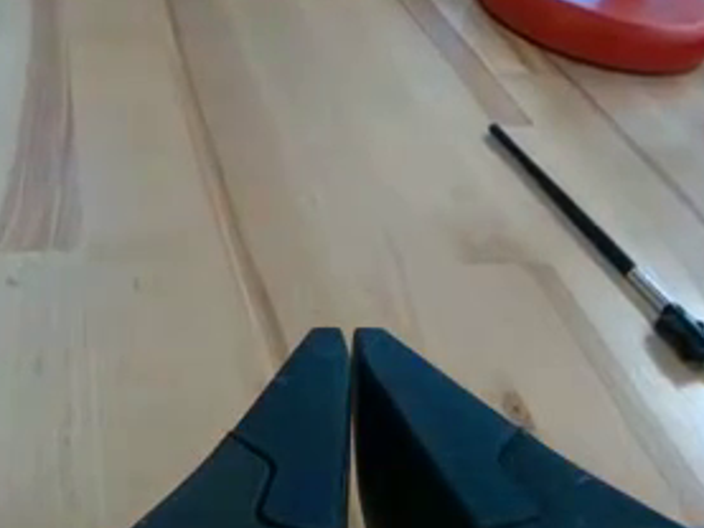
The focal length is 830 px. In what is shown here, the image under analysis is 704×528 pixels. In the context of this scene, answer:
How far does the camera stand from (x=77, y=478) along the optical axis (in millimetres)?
214

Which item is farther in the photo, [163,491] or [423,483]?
[163,491]

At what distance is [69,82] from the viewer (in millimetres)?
354

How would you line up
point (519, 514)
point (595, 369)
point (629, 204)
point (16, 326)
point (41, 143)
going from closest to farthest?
point (519, 514) → point (16, 326) → point (595, 369) → point (41, 143) → point (629, 204)

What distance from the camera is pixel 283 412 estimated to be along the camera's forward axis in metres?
0.080

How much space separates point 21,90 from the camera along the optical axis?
0.341 meters

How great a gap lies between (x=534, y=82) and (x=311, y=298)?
223 mm

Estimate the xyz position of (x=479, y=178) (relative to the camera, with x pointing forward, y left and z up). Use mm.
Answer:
(363, -54, 37)

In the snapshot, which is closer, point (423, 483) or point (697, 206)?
point (423, 483)

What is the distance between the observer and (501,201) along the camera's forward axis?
1.158 ft

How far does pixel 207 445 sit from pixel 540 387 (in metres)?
0.112

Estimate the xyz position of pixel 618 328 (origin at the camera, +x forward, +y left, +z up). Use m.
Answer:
(0.308, -0.095, -0.023)

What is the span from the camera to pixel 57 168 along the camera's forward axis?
308 millimetres

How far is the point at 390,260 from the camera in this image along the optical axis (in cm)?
31.0

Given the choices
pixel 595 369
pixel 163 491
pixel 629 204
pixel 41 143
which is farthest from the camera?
pixel 629 204

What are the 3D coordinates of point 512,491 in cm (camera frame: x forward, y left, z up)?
(6.7, -1.2, -1.8)

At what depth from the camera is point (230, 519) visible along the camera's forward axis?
6.1 cm

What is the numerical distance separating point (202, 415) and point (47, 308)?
0.205 feet

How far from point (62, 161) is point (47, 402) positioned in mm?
117

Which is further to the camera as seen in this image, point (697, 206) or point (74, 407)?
point (697, 206)

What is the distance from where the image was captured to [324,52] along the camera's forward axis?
0.423 meters

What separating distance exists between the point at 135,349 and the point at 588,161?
23.9 cm

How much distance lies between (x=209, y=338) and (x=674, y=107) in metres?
0.314
